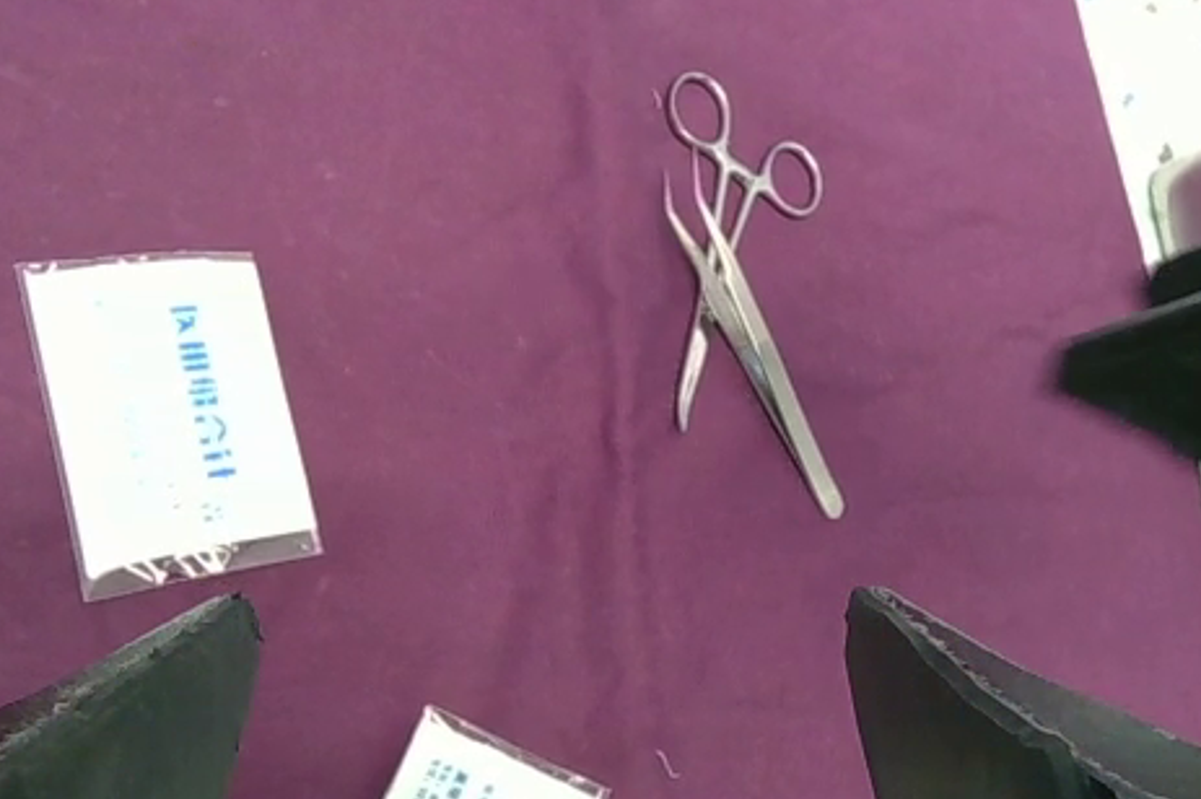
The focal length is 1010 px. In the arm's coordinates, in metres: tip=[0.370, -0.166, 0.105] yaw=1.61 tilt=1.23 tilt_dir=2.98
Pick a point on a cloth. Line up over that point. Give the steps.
Cloth: at (364, 53)
Going straight down, the gripper lands at: (361, 673)
Offset right in the image: about -0.014 m
Offset up in the image: about 0.159 m
Image right, in the arm's axes = (cos(yaw), sin(yaw)) = (cos(1.61), sin(1.61)) = (-0.039, 0.999)
Image up, in the arm's axes = (-sin(yaw), cos(yaw)) = (-0.999, -0.039)
Move = offset right * image right + offset up * image up = -0.014 * (-0.039, 0.999) + 0.159 * (-0.999, -0.039) = (-0.158, -0.020) m
Target = tip + move = (0.370, -0.166) + (-0.158, -0.020) = (0.212, -0.186) m
Distance to move = sqrt((-0.158)^2 + (-0.020)^2) = 0.159 m
Lined up before the move (within 0.02 m)? 0.159 >= 0.02, so no
